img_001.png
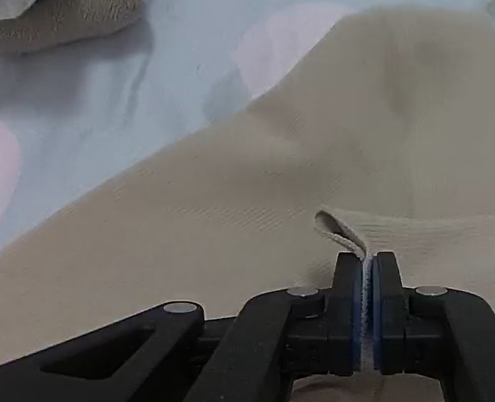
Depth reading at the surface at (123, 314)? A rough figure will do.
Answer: About 206 millimeters.
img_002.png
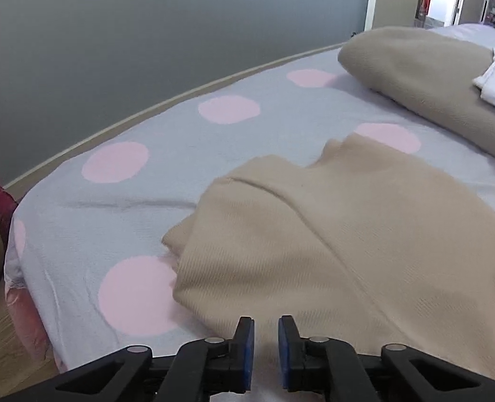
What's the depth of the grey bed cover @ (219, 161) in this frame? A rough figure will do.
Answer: About 337 millimeters.
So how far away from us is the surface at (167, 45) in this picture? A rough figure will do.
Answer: About 1149 millimeters.
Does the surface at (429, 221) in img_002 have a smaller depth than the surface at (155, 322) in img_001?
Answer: No.
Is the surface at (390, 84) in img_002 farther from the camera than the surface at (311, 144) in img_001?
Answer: Yes.
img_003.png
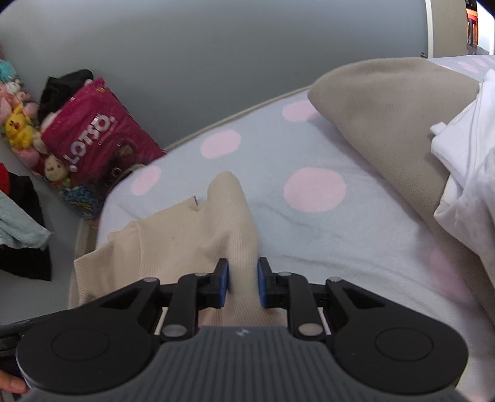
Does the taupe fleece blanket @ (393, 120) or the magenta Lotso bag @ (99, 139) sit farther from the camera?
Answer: The magenta Lotso bag.
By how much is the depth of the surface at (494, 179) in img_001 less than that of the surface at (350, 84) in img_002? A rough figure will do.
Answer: 240 millimeters.
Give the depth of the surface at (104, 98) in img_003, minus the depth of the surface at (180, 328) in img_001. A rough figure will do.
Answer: 665 millimeters.
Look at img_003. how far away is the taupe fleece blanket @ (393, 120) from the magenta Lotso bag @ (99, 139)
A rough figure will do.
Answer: About 980 millimeters.
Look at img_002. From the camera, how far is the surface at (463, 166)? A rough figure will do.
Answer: About 329 millimeters.
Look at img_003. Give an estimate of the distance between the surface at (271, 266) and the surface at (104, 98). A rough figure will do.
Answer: About 965 millimeters.
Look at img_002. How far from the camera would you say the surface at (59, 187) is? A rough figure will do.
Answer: About 326 millimeters.
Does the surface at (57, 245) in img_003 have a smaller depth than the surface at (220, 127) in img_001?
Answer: No.
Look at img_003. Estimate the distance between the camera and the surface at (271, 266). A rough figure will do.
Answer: About 224 millimeters.
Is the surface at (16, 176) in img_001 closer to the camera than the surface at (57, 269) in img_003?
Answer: Yes.
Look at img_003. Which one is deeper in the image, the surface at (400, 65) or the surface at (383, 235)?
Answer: The surface at (400, 65).
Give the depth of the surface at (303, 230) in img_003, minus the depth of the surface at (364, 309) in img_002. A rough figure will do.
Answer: 63 millimeters.
